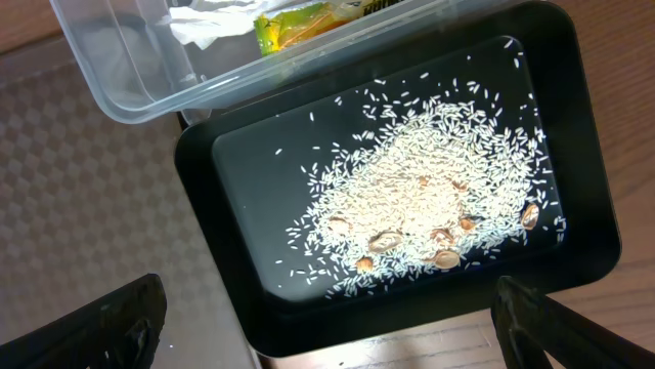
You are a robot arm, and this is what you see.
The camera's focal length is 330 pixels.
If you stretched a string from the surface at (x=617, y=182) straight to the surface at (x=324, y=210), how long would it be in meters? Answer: Roughly 0.223m.
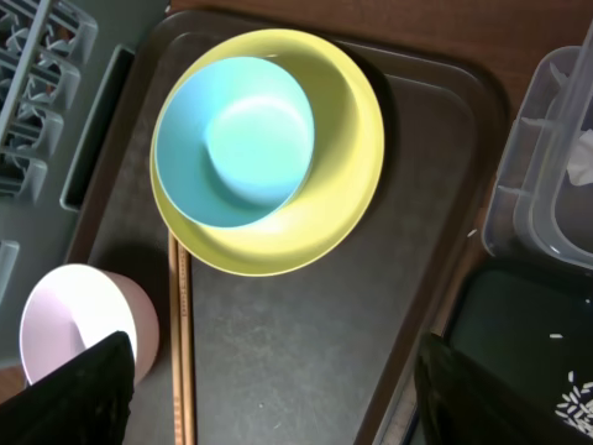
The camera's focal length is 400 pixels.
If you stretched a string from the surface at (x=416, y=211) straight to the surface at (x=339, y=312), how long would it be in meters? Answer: Roughly 0.089m.
